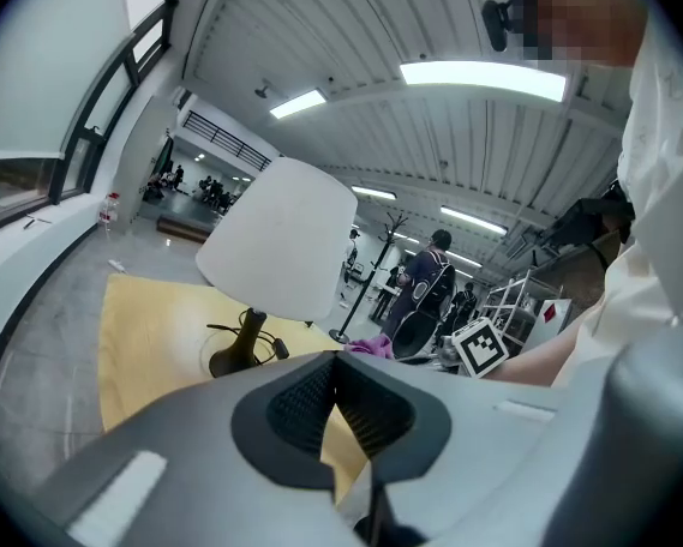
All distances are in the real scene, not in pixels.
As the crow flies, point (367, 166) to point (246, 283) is 4.08 metres.
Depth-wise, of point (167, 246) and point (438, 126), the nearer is point (438, 126).
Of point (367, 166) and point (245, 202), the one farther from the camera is point (367, 166).
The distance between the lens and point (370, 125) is 2.19 metres.
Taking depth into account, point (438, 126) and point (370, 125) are 1.01 metres apart.
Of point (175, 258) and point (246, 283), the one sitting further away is point (175, 258).
